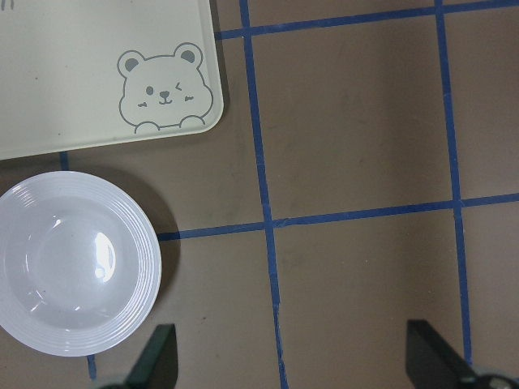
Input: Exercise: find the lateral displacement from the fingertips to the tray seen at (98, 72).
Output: Something like 21.3 cm to the left.
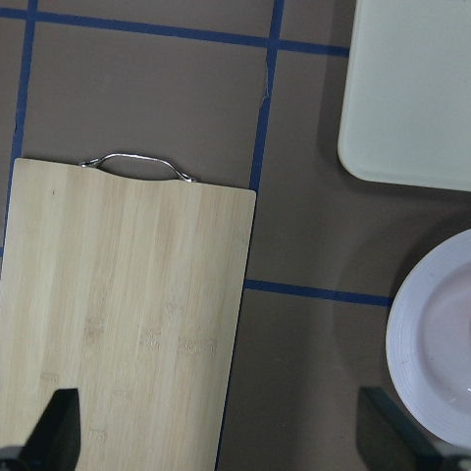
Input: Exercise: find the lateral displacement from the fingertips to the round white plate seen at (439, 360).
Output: Something like 24.3 cm to the right.
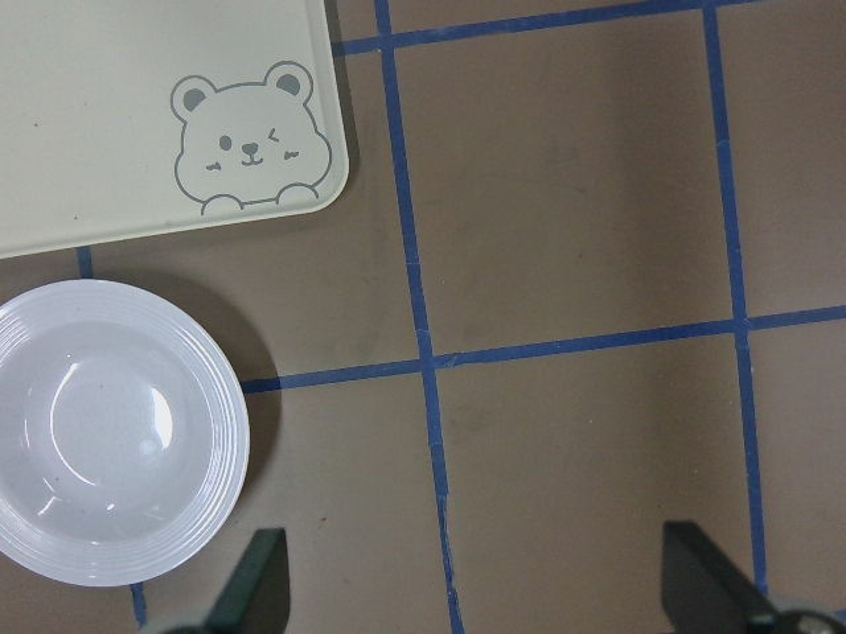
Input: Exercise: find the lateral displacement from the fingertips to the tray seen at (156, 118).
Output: Something like 21.0 cm to the left.
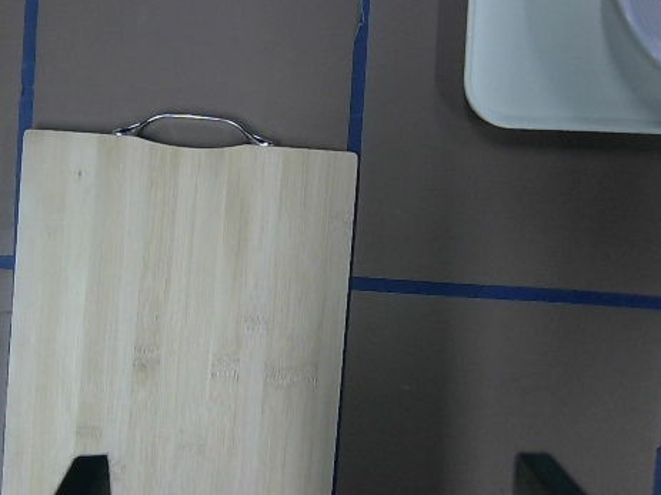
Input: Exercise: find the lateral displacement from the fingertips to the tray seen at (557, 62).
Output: Something like 20.0 cm to the right.
